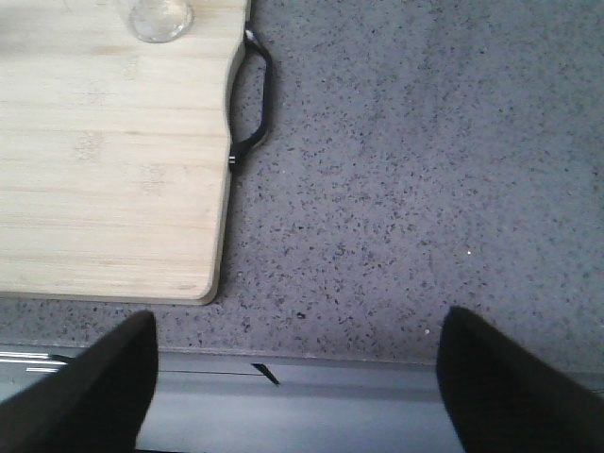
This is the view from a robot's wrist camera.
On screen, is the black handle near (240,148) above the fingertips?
Yes.
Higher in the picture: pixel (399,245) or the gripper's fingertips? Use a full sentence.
Pixel (399,245) is higher in the picture.
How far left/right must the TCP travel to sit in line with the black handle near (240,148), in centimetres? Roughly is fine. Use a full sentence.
I need to move sideways to line up with the black handle near (240,148), and the move is 4 cm to the left.
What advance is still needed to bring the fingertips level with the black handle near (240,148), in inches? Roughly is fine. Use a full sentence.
The gripper's remaining advance to be level with the black handle near (240,148) is 7 in.
